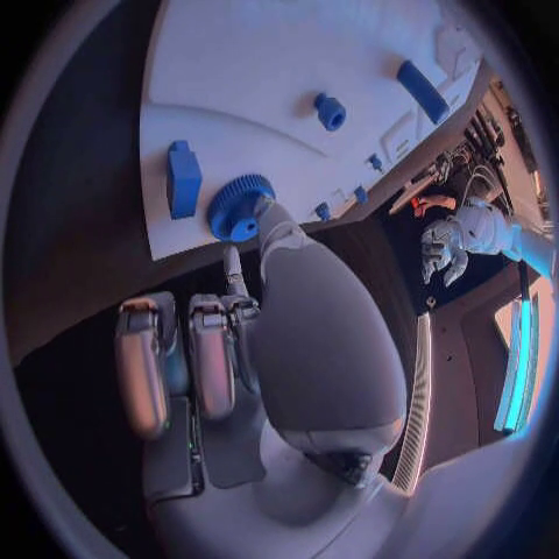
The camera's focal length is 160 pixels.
pixel <149, 197> distance to camera (cm): 7.0
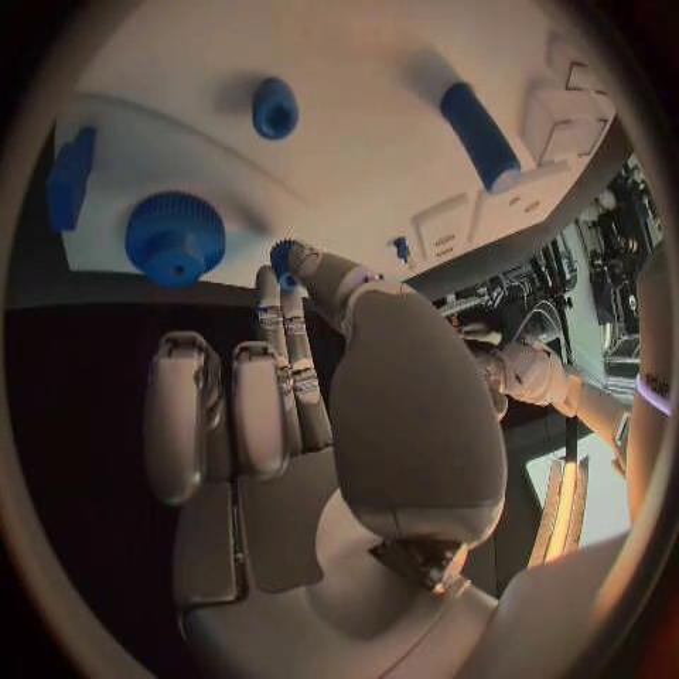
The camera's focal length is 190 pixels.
pixel <232, 214> distance to camera (cm): 9.4
